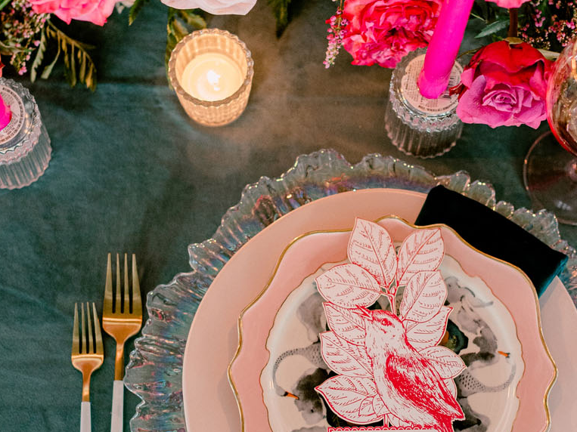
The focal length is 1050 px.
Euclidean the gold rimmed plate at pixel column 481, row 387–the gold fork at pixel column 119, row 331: 25.0 cm.
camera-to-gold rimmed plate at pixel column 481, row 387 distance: 65.9 cm.
